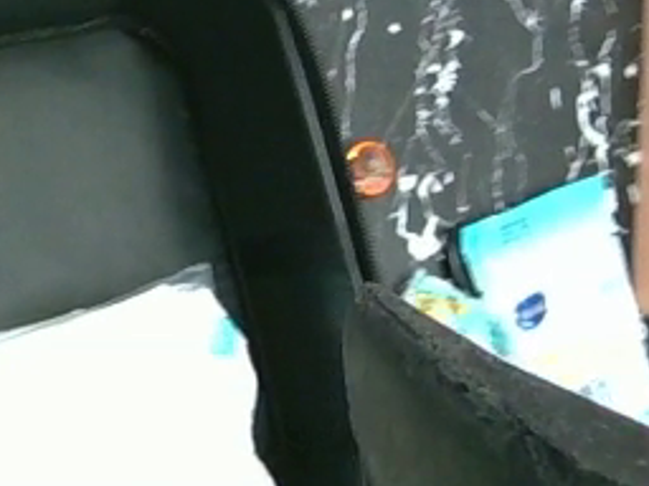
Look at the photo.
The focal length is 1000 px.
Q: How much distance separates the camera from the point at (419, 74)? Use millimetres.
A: About 488 mm from the camera.
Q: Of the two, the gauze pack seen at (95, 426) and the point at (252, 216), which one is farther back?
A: That's the point at (252, 216).
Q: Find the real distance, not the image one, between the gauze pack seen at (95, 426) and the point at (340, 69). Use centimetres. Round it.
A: Just about 21 cm.
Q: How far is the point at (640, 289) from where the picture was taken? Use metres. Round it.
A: Roughly 0.55 m.
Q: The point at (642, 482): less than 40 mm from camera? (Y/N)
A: N
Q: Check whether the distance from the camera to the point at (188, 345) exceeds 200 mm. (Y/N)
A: Y
